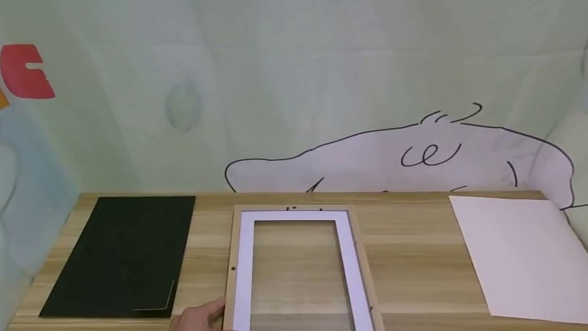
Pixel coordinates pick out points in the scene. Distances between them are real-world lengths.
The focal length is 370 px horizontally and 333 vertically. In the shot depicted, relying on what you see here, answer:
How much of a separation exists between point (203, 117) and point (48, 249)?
0.39m

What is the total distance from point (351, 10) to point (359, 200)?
388 mm

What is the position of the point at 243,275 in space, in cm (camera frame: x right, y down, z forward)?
(-8.3, 20.3, 58.8)

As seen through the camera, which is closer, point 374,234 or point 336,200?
point 374,234

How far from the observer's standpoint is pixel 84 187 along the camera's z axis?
72.1cm

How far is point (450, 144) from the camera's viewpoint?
74.3 cm

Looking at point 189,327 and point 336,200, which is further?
point 336,200

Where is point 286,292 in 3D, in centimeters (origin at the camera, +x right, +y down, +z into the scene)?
(-1.2, 23.0, 57.9)

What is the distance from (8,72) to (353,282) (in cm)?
65.6

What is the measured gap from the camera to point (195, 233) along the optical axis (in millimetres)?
681

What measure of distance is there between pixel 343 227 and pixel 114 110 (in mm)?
472

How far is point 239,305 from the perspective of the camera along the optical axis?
0.55 metres

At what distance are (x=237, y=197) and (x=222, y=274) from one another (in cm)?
18.7

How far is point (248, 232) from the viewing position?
0.67 m

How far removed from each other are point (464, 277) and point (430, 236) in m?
0.10

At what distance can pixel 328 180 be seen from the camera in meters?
0.77

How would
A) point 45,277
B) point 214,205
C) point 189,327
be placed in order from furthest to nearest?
point 214,205, point 45,277, point 189,327

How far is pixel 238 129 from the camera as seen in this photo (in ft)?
2.22

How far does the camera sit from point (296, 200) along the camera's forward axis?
29.22 inches

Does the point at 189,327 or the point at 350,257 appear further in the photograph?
the point at 350,257

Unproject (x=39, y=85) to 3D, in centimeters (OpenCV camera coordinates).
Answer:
(-41.0, -14.2, 57.2)

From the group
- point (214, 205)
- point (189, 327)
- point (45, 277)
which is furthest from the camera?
point (214, 205)

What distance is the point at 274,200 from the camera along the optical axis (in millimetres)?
742
